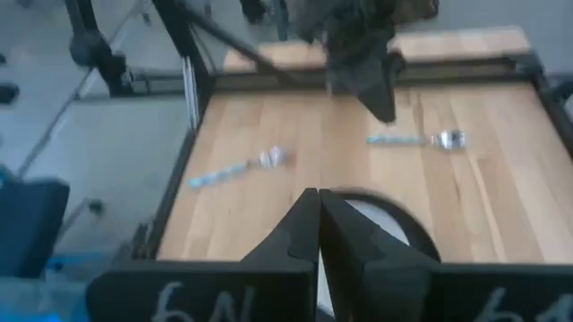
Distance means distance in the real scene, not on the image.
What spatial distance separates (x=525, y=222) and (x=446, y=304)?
55.7 cm

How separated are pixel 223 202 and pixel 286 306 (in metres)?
0.536

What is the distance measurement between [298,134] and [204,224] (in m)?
0.265

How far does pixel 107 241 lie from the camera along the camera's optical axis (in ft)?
4.737

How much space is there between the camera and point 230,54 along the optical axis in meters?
0.819

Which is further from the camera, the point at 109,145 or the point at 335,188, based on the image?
the point at 109,145

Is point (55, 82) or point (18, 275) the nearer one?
point (18, 275)

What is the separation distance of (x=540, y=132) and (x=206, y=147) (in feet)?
2.182

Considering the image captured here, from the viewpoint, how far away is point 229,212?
0.540 metres

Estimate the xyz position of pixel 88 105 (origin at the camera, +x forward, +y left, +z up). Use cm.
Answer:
(215.0, 147.8, 41.2)

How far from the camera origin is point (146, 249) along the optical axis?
1.623 feet

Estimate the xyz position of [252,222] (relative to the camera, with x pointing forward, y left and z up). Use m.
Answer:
(0.521, 0.061, -0.111)

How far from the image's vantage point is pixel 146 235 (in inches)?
20.30

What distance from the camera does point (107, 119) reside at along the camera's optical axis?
2014mm

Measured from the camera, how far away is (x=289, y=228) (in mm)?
74

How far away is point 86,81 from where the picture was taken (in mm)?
2333

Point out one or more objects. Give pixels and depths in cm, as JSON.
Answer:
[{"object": "pale blue handle", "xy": [414, 139], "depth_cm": 57.4}]

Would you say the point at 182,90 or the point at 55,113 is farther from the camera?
the point at 55,113
